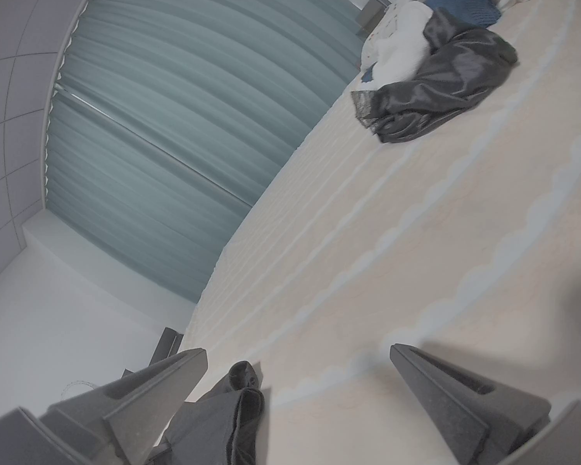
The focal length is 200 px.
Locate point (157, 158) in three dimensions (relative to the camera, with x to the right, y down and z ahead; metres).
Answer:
(-1.114, -0.635, 1.463)

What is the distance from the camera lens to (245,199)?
5.495 feet

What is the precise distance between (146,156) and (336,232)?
1.878 meters

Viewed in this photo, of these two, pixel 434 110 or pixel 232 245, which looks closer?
pixel 434 110

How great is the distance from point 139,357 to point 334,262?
2.576 metres

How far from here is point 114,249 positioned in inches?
77.42

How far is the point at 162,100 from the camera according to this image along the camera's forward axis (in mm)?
1227

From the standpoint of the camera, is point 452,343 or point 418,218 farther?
point 418,218

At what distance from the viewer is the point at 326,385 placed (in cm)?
11.9

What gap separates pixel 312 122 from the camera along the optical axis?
4.453 feet

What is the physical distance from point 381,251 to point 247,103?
1511 millimetres

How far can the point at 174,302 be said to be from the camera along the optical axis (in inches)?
86.91

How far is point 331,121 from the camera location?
0.699 meters

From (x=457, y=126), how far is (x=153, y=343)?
2.783m

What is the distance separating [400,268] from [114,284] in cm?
278.0

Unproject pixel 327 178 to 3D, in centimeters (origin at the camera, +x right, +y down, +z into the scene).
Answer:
(7.0, -10.3, 37.2)

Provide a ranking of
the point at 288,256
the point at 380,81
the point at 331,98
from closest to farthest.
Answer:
the point at 380,81, the point at 288,256, the point at 331,98

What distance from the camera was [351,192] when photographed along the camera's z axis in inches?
10.24

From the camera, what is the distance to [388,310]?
0.390 ft

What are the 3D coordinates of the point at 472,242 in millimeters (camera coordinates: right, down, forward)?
(107, 3, 93)

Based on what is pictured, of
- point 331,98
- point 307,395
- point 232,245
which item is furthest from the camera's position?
point 331,98

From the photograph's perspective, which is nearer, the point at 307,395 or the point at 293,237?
the point at 307,395

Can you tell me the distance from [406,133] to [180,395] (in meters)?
0.294
